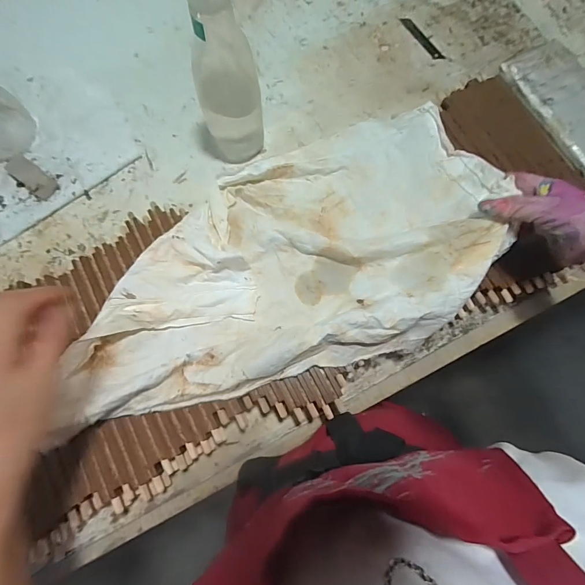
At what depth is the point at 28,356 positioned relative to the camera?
25.0cm

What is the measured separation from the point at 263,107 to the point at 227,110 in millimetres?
130

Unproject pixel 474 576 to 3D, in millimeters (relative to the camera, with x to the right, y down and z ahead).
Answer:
(88, 136, 166)

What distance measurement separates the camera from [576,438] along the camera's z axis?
1.34 metres

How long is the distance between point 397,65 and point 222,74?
1.069 feet

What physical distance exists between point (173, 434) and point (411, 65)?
64.6 centimetres

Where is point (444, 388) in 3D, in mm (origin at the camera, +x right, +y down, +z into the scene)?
(558, 353, 1264)

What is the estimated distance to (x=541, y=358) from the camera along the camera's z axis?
1.43 m

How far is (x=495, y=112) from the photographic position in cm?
48.3

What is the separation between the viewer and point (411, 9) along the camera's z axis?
59.5cm

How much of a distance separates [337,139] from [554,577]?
1.500 feet

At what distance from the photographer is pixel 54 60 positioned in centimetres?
56.2

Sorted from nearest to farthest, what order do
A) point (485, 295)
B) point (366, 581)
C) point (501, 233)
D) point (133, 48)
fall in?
point (366, 581) < point (501, 233) < point (485, 295) < point (133, 48)

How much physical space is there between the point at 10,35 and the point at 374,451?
2.749 ft

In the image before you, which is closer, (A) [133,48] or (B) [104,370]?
(B) [104,370]

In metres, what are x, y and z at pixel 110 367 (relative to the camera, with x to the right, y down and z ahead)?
(-0.205, 0.085, 0.388)

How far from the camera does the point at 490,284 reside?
16.53 inches

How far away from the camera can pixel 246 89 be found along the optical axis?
0.41 m

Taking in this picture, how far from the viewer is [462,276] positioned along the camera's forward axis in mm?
367

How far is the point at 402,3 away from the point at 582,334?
126.4cm

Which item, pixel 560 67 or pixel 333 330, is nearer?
pixel 333 330

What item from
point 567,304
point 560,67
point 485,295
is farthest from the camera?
point 567,304

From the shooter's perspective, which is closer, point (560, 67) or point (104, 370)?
point (104, 370)
